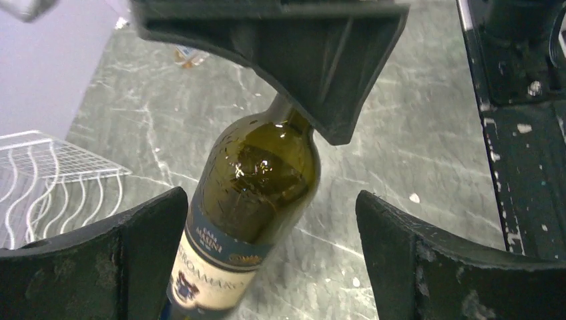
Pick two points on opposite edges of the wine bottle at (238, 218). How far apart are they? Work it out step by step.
Actual size ≈ 6.0 cm
Endpoints: (195, 190), (276, 243)
Apparent size = √((276 - 195)² + (243 - 190)²) = 97 px
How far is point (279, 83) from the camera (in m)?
0.125
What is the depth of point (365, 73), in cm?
13.5
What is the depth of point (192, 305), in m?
0.201
